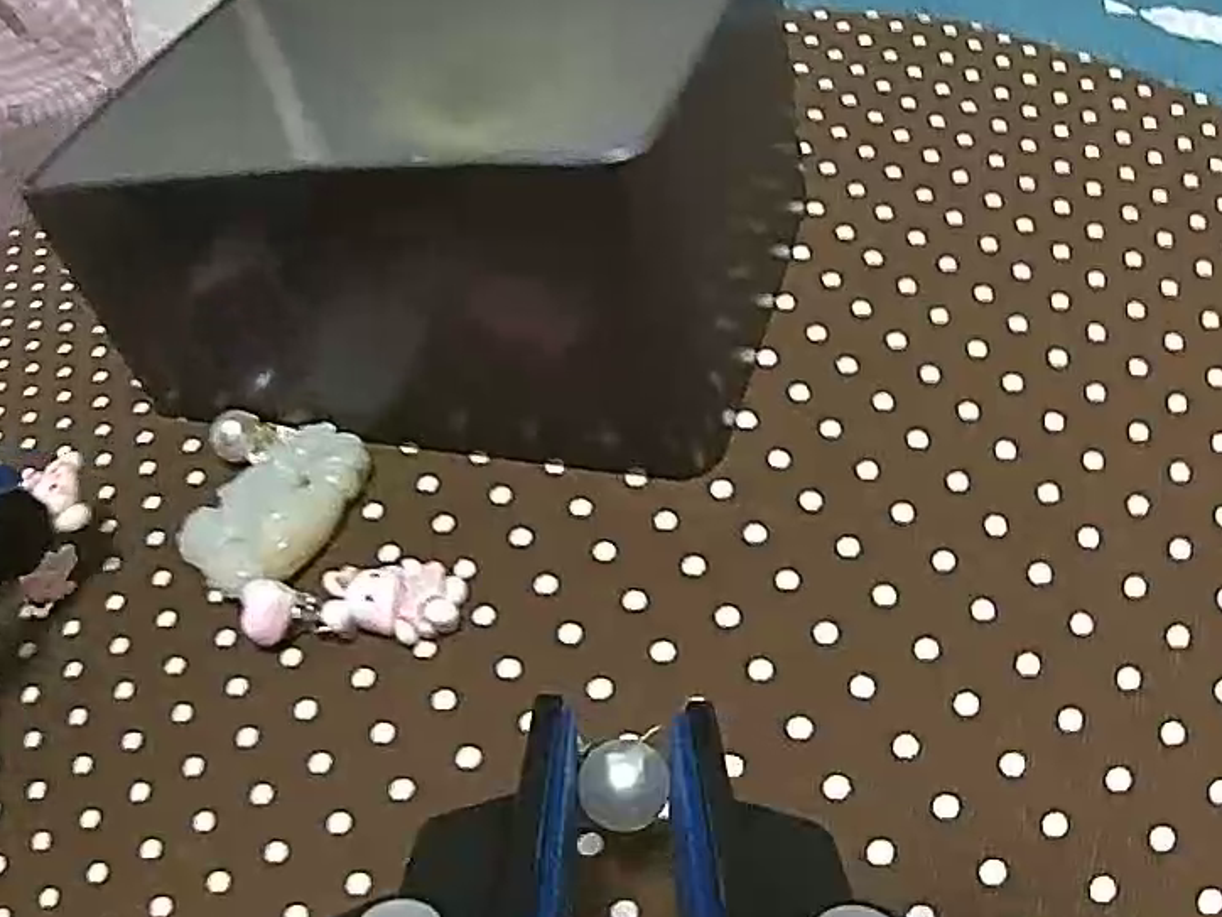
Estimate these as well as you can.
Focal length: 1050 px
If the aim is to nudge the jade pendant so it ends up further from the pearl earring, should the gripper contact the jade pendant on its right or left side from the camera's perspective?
Right.
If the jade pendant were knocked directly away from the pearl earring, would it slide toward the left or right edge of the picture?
Left.
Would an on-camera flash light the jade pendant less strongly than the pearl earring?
Yes.
